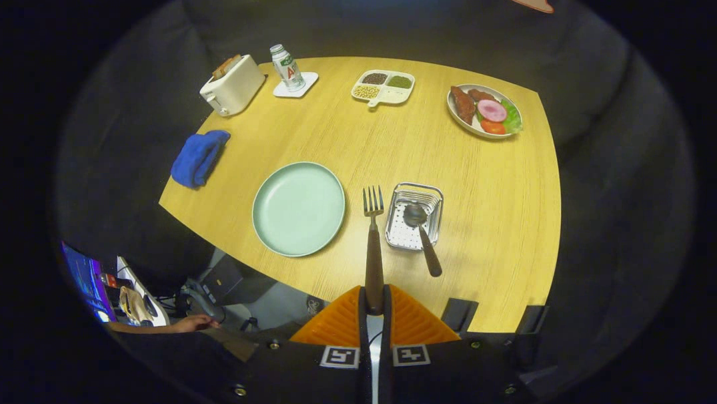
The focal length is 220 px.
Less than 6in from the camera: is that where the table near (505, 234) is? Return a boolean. false
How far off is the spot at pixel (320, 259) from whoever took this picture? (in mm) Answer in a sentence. Along the camera's viewing axis, the spot at pixel (320, 259) is 387mm out.
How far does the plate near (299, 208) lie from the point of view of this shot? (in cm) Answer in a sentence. The z-distance from the camera to the plate near (299, 208) is 43.1cm.
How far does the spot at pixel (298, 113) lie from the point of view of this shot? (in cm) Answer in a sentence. Measured from the camera, the spot at pixel (298, 113) is 55.2cm away.
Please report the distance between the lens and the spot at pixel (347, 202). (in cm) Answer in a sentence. The spot at pixel (347, 202) lies at roughly 42.3cm from the camera.
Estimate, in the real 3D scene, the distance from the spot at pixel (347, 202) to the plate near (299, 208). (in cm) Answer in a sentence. The distance separating the spot at pixel (347, 202) and the plate near (299, 208) is roughly 9.8cm.
